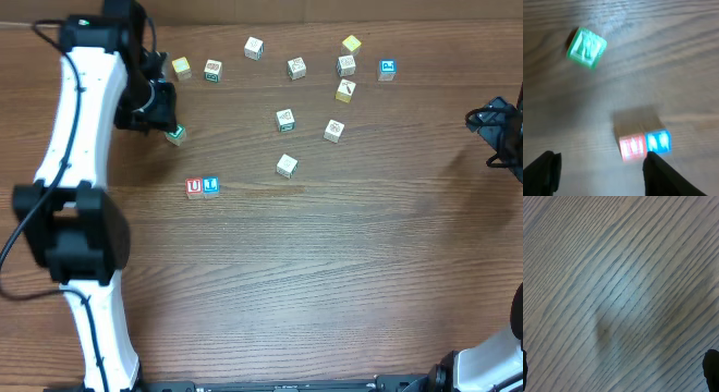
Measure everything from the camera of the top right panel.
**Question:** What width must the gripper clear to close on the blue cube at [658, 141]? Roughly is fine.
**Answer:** Something like 3 cm.

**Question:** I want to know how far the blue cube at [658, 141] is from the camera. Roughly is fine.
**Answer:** That's 21 cm.

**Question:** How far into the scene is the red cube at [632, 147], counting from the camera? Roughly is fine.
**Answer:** 20 cm, roughly.

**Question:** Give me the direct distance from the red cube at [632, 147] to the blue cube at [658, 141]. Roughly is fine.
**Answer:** That's roughly 3 cm.

